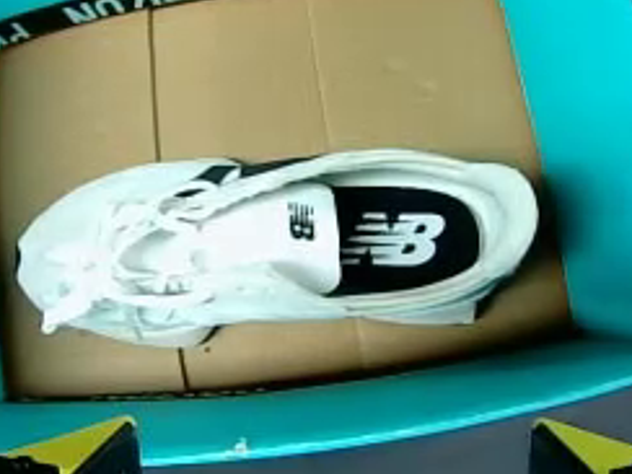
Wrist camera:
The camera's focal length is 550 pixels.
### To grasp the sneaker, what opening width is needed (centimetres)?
Around 7 centimeters.

